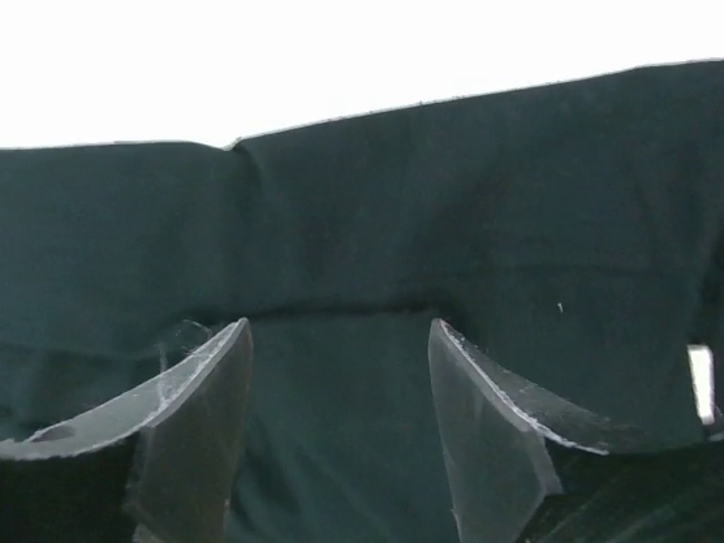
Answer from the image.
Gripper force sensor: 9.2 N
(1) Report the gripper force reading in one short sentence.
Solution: The gripper force sensor reads 9.2 N.
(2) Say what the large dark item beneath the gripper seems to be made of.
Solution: It seems to be made of soft woven or knitted fabric.
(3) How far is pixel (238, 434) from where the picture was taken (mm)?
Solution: around 132 millimeters
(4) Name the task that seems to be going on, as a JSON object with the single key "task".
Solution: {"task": "handling or folding a piece of cloth"}
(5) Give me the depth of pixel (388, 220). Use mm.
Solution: around 250 millimeters
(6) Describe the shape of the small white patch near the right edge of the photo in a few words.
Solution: A narrow, upright, slightly tilted rectangle
